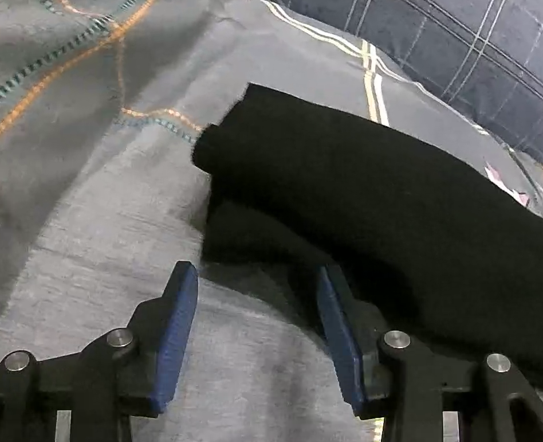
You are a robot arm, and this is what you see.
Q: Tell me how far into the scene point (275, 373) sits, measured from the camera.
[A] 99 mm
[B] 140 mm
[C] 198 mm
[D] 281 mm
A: [B] 140 mm
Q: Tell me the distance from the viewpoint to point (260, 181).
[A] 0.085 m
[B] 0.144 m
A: [B] 0.144 m
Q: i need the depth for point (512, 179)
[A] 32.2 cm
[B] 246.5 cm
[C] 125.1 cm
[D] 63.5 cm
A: [A] 32.2 cm
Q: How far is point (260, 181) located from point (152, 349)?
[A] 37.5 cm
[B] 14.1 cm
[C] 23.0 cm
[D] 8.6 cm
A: [D] 8.6 cm
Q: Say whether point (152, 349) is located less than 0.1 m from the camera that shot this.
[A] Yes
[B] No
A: [A] Yes
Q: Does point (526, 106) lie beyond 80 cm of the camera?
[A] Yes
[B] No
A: [B] No
